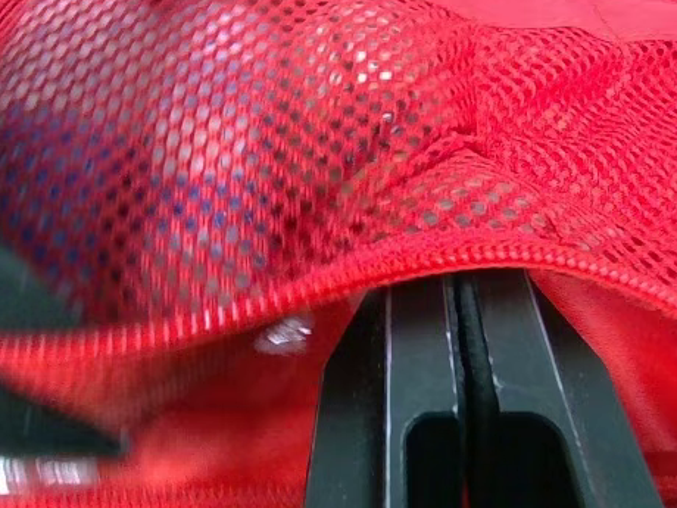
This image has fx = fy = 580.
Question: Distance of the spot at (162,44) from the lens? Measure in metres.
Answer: 0.113 m

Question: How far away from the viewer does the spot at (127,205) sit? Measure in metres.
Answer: 0.098 m

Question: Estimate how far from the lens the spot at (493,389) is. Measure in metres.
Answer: 0.061 m

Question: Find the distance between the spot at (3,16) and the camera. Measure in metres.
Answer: 0.130 m

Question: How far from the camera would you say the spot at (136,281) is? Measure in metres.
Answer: 0.091 m

